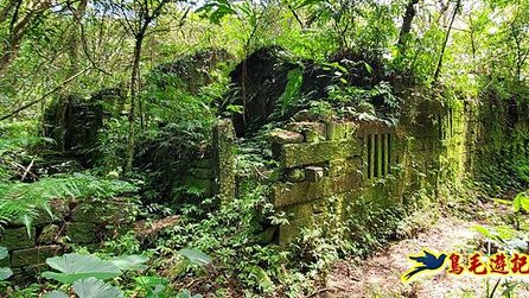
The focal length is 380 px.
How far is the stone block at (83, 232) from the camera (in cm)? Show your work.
Edge pixels: (65, 232), (96, 232)
Real span ≈ 26.7 cm
Span in pixels = 96 - 65 = 31 px
Depth = focal length × real span / span in pixels = 380 × 26.7 / 31 = 327.3 cm
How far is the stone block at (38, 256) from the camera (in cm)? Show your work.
Edge pixels: (9, 258), (60, 248)
Real span ≈ 40.8 cm
Span in pixels = √((60 - 9)² + (258 - 248)²) = 52 px
Depth = focal length × real span / span in pixels = 380 × 40.8 / 52 = 298.2 cm
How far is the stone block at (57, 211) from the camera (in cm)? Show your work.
Edge pixels: (33, 223), (71, 201)
Real span ≈ 36.5 cm
Span in pixels = √((71 - 33)² + (223 - 201)²) = 44 px
Depth = focal length × real span / span in pixels = 380 × 36.5 / 44 = 315.2 cm
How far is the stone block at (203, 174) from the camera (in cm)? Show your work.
Edge pixels: (192, 173), (214, 173)
Real span ≈ 25.4 cm
Span in pixels = 214 - 192 = 22 px
Depth = focal length × real span / span in pixels = 380 × 25.4 / 22 = 438.7 cm
